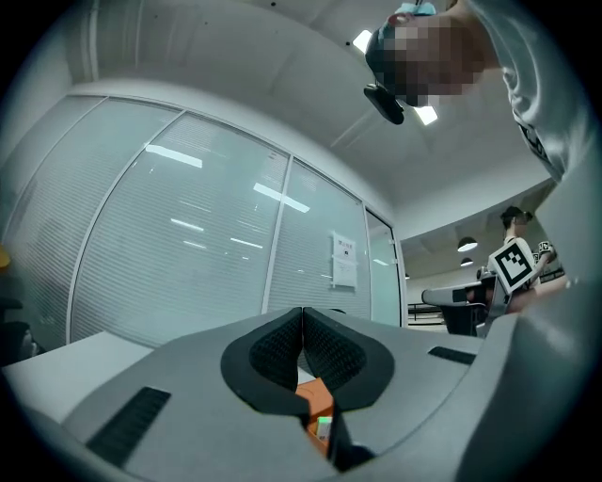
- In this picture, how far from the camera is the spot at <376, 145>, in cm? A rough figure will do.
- 226 centimetres
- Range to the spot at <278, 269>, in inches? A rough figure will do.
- 37 inches
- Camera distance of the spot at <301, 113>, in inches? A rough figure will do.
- 72 inches
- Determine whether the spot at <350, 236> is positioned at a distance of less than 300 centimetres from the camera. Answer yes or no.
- yes
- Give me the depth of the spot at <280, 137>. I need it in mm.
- 1364 millimetres
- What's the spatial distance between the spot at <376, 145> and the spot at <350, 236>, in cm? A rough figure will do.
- 215 centimetres
